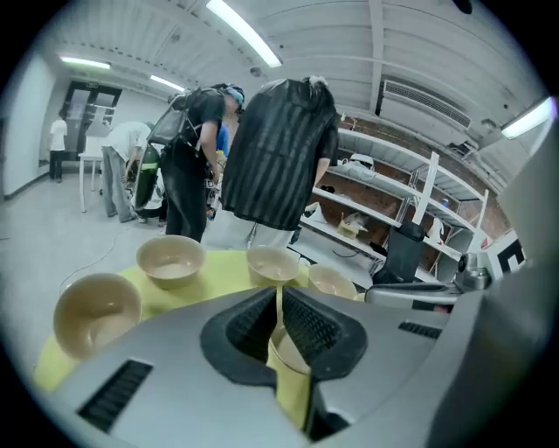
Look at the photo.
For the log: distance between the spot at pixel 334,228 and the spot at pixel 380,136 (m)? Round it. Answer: About 1.85 m
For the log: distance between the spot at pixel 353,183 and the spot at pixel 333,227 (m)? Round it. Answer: About 0.89 m
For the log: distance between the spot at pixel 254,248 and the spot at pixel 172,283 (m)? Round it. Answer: About 0.17 m
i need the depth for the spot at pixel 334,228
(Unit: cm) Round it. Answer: About 186 cm
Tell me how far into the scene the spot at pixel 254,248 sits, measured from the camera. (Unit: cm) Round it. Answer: About 29 cm
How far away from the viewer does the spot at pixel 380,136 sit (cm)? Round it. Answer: About 175 cm
